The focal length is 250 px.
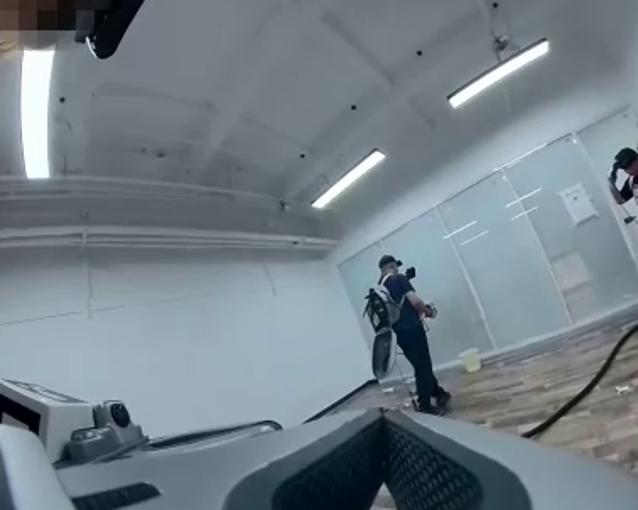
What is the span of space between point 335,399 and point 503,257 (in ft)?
11.641

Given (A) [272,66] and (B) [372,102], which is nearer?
(A) [272,66]

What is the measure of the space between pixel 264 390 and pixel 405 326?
2348 millimetres

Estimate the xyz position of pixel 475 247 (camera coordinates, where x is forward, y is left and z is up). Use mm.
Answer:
(3273, -2261, 168)

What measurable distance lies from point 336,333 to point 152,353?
9.737ft

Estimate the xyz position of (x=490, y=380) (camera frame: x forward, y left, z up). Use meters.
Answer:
(2.165, -1.860, -1.389)

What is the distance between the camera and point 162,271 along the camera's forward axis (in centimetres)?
337.3

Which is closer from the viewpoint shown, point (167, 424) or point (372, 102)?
point (167, 424)

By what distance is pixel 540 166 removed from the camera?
259.0 cm

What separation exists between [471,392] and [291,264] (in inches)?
143.14

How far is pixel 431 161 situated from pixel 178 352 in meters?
4.550

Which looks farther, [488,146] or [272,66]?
[488,146]

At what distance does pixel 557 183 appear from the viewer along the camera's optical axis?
242.5 centimetres

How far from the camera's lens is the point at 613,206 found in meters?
1.876

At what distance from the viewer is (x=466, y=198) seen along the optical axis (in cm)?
338.2

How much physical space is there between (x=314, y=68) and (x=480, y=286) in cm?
365.2

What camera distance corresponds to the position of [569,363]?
1.506 meters

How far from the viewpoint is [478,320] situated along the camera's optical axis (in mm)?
3194

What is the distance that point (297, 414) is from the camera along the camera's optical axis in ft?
11.273

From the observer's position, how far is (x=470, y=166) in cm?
334.0

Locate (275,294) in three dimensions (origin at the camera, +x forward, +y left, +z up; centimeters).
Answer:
(428.1, 72.7, -64.7)
